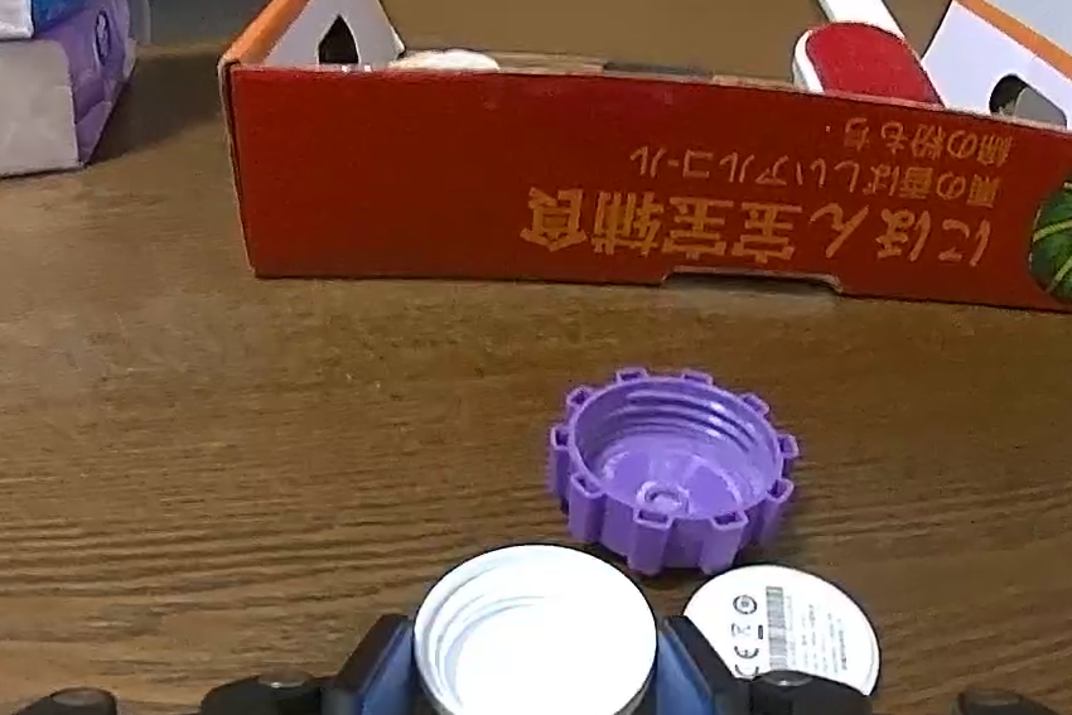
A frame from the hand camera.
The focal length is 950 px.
**Question:** From the camera's view, which of left or right makes the statement 'the white round disc lies to the ___ of the white screw cap located at (x=535, y=655)' untrue?
1. right 2. left
**Answer:** 2.

**Question:** Which border of the image, right or left, is nearer to the white round disc?
1. right 2. left
**Answer:** 1.

**Question:** If you crop this photo a little at a time from the bottom edge, which of the white screw cap located at (x=535, y=655) or the purple notched lid gets cut off first?
1. the white screw cap 2. the purple notched lid
**Answer:** 1.

